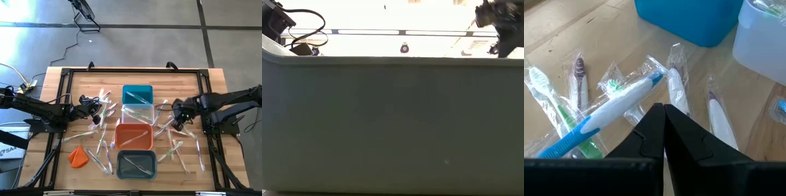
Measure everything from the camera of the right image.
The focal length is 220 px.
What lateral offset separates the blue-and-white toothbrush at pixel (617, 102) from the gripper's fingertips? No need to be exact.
Left by 28 mm.
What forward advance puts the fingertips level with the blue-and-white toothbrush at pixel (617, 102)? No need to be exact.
43 mm.
